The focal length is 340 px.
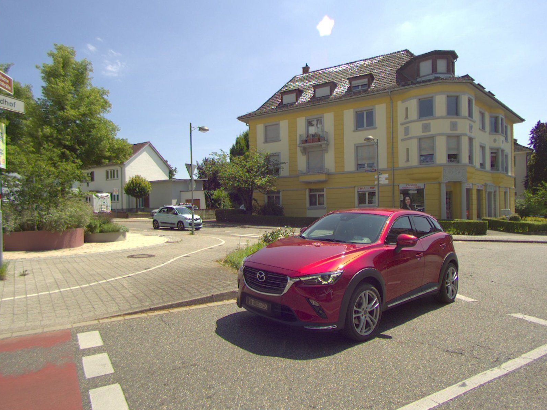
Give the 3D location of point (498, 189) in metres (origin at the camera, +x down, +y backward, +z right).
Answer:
(-1.57, -36.33, 23.32)

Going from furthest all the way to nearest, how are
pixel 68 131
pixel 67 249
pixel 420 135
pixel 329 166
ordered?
pixel 329 166
pixel 420 135
pixel 68 131
pixel 67 249

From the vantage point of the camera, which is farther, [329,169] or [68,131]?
[329,169]

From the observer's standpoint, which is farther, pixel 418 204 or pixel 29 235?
pixel 418 204

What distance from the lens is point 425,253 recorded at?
5.11m

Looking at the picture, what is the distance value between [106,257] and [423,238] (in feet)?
24.8

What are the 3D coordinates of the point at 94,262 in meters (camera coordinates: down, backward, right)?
(1.32, -7.81, -4.29)

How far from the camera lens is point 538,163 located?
46.8 metres

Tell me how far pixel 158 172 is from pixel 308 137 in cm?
2757

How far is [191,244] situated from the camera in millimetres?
11573

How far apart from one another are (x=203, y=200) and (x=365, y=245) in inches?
1508

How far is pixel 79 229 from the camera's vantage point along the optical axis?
37.7 ft

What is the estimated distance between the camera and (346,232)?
237 inches

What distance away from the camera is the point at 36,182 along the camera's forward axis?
10.6m

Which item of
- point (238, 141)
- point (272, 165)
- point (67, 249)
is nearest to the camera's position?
point (67, 249)

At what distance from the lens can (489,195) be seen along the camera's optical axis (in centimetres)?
3386

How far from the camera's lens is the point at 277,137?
33.6m

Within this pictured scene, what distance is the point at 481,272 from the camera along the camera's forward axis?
8232 mm

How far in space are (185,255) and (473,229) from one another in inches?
750

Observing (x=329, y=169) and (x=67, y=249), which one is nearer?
(x=67, y=249)

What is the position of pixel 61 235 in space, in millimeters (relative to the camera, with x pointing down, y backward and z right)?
(937, -10543, -6894)

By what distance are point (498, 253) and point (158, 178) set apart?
1510 inches

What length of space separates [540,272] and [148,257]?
9515mm
